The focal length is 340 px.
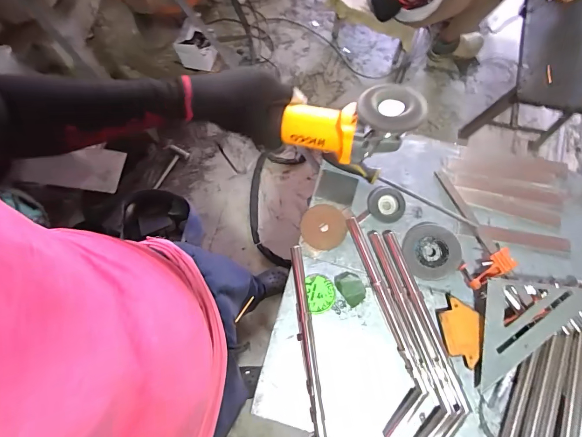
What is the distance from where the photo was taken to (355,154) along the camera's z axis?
0.481 meters

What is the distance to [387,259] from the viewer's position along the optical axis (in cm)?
59.3

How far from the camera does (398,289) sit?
577 mm

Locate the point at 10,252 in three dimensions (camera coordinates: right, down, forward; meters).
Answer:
(-0.184, 0.022, 0.229)

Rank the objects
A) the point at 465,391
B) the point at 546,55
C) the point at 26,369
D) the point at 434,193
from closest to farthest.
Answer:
the point at 26,369
the point at 465,391
the point at 434,193
the point at 546,55

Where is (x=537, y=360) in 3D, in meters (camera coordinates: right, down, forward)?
(0.405, 0.232, 0.543)

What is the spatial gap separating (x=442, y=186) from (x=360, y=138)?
0.850 feet

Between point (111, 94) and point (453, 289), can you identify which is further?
point (453, 289)

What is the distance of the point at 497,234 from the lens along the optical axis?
1.971 feet

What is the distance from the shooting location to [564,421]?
530 millimetres

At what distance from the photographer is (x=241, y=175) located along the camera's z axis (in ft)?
5.215

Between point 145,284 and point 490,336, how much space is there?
0.519 metres

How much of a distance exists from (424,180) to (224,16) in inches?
67.98

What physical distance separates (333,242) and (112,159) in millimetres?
942

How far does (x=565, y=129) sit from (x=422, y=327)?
166.6 cm

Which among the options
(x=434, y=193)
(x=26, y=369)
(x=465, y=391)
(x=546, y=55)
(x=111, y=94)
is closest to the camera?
(x=26, y=369)

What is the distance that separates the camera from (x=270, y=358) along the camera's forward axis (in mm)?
571

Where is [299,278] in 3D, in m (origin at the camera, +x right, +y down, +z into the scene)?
(0.015, 0.103, 0.587)

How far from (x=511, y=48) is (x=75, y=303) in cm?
210.9

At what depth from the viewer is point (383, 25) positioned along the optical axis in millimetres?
1543

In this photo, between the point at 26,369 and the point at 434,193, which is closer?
the point at 26,369

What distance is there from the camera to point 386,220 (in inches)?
24.12

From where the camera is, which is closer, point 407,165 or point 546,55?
point 407,165
